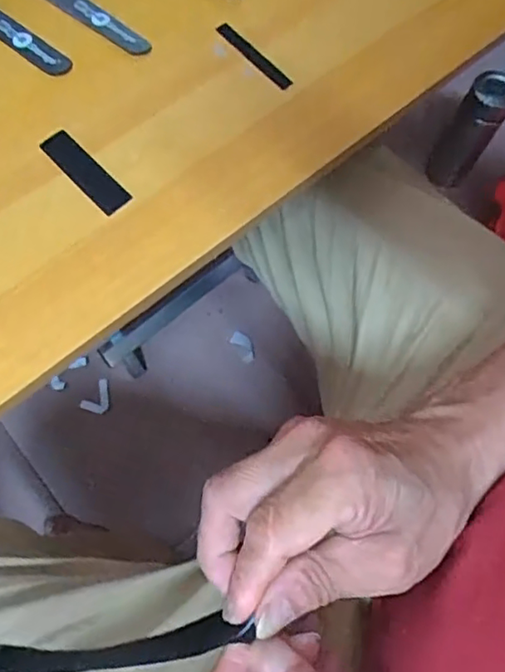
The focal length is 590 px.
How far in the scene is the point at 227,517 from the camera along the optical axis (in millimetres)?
258

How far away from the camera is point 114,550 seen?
0.758 m

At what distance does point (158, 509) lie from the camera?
0.793 meters

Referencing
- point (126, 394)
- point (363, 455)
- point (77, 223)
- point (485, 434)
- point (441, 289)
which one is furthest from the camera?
point (126, 394)

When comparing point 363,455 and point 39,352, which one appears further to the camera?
point 39,352

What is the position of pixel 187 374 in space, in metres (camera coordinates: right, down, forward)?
(-0.091, 0.052, 0.819)

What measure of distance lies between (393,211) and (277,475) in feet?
0.824

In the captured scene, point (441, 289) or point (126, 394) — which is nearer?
point (441, 289)

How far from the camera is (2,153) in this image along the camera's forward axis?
1.109 ft

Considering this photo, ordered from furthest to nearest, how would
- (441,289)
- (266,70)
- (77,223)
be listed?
(441,289) → (266,70) → (77,223)

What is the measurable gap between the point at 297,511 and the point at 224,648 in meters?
0.065

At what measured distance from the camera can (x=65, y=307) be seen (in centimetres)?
31.4

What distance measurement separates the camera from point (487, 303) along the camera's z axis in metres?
0.409

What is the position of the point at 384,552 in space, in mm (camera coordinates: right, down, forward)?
(53, 88, 255)

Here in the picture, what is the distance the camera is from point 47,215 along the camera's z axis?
1.084 ft

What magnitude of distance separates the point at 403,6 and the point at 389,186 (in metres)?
0.238

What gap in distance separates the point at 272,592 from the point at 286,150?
255 mm

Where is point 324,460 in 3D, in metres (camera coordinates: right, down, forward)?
(0.028, 0.049, 0.242)

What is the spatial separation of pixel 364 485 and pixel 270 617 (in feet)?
0.218

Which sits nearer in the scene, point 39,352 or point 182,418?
point 39,352

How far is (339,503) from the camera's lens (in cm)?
23.9

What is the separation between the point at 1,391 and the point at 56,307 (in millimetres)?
51

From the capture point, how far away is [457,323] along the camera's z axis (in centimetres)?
40.8
